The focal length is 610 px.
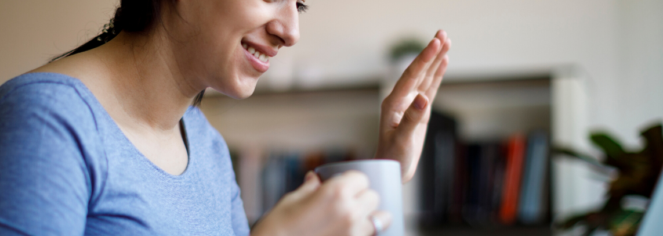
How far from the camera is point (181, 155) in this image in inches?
36.3

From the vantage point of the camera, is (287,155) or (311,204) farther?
(287,155)

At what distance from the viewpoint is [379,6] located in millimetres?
2553

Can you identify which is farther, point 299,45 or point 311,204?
point 299,45

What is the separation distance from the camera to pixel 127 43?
850 millimetres

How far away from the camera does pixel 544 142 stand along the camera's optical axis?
197 cm

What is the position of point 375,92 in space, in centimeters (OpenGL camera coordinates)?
(16, 9, -225)

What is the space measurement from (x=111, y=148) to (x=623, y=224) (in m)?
1.18

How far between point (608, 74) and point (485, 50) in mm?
445

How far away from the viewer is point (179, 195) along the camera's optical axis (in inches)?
32.7

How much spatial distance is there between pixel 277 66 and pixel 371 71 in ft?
1.27

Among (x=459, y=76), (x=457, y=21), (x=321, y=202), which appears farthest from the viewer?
(x=457, y=21)

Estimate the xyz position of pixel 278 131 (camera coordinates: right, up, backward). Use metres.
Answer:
(-0.23, -0.06, -2.61)

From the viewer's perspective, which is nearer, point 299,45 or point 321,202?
point 321,202

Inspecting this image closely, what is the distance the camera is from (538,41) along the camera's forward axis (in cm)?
234

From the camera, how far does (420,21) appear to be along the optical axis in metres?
2.48

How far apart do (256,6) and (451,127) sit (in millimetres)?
1432

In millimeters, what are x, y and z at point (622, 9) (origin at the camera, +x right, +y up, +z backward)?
(1058, 395, -2260)

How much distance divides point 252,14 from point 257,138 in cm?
185

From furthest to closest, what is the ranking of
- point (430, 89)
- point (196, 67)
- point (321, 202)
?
1. point (430, 89)
2. point (196, 67)
3. point (321, 202)

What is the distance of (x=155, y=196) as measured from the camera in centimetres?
77

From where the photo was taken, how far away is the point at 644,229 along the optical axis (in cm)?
59

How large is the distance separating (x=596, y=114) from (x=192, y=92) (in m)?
1.78
